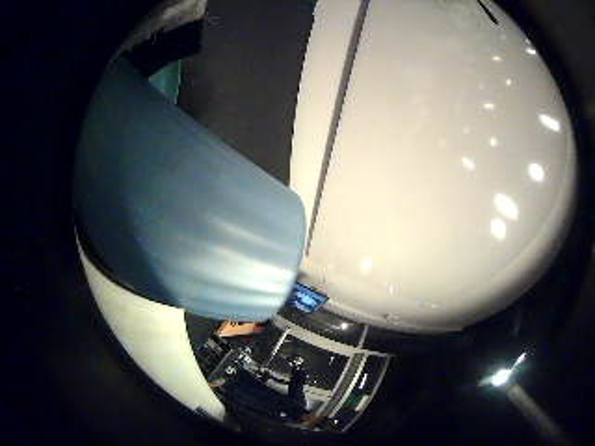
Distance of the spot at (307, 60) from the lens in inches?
15.0 inches
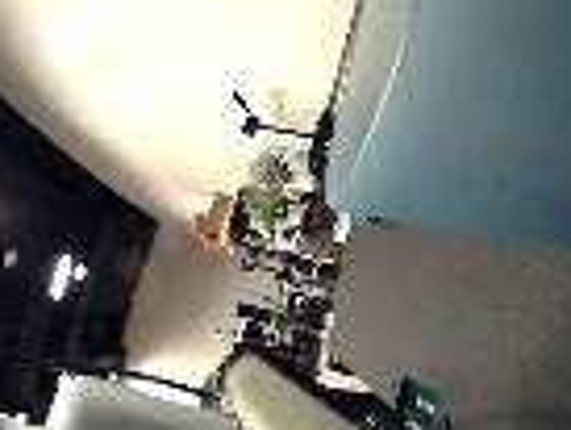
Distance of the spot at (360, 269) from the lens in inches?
29.3 inches
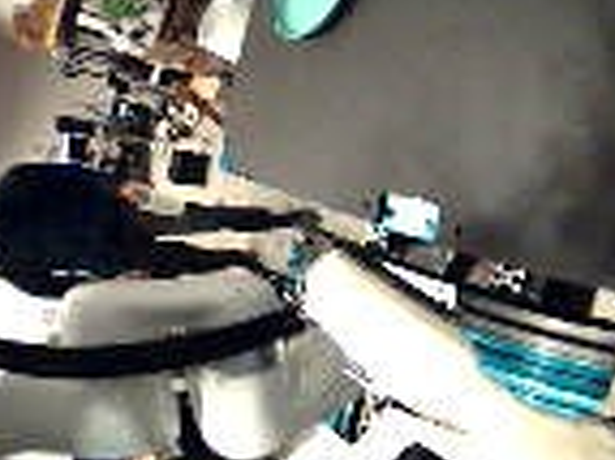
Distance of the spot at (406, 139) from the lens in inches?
16.6 inches
